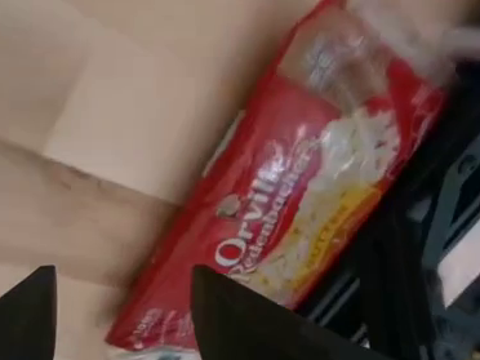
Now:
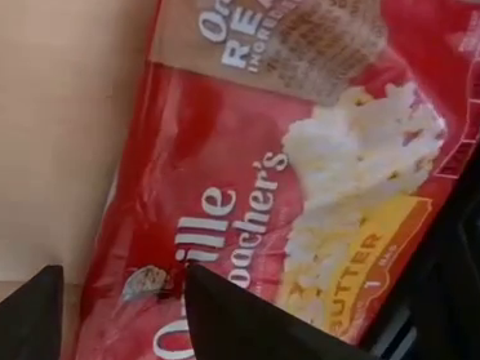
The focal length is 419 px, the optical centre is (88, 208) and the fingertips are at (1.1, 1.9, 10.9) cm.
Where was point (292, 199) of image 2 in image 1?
[313, 168]
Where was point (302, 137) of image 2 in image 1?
[331, 131]
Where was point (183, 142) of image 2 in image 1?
[276, 123]
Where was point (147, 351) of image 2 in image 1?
[211, 255]
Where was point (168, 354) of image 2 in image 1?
[222, 260]
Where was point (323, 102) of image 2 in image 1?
[347, 112]
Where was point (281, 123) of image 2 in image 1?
[324, 120]
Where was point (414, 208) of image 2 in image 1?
[370, 194]
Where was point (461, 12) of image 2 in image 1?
[416, 83]
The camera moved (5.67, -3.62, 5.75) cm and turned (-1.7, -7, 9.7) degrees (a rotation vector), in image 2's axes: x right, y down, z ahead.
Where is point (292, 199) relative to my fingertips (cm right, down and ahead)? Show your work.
In image 1: (313, 168)
Lens distortion: small
Without the rotation = (313, 168) rotated by (1.7, 7, -9.7) degrees = (373, 107)
Parallax in y = 107 - 199 = -92 px
Pixels from centre = 107 - 208 = -101 px
Depth = (focal length * move down - pixels from centre * move ahead) / parallax = (419 * (-3.62) - (-101) * 5.75) / (-92) = (-1516.78 - (-580.75)) / (-92) = -936.03 / (-92) = 10.2 cm
Right of the camera = (x - centre x) * depth / focal length = (292 - 88) * 10.2 / 419 = 5.0 cm
Down from the camera = (y - centre y) * depth / focal length = (199 - 208) * 10.2 / 419 = -0.2 cm
Offset = (right, down, depth) - fingertips = (5.0, -0.2, 10.2) - (1.1, 1.9, 10.9) = (3.9, -2.1, -0.7) cm
Would the fingertips close on that exact spot? no
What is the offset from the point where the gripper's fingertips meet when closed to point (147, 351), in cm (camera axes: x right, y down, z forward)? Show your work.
In image 1: (211, 255)
Lens distortion: small
Without the rotation = (211, 255) rotated by (1.7, 7, -9.7) degrees = (274, 218)
Parallax in y = 218 - 351 = -133 px
Pixels from centre = 218 - 208 = 10 px
Depth = (focal length * move down - pixels from centre * move ahead) / parallax = (419 * (-3.62) - 10 * 5.75) / (-133) = (-1516.78 - 57.5) / (-133) = -1574.28 / (-133) = 11.8 cm
Right of the camera = (x - centre x) * depth / focal length = (147 - 88) * 11.8 / 419 = 1.7 cm
Down from the camera = (y - centre y) * depth / focal length = (351 - 208) * 11.8 / 419 = 4.0 cm
Offset = (right, down, depth) - fingertips = (1.7, 4.0, 11.8) - (1.1, 1.9, 10.9) = (0.6, 2.1, 0.9) cm
Would the fingertips close on that exact spot? no
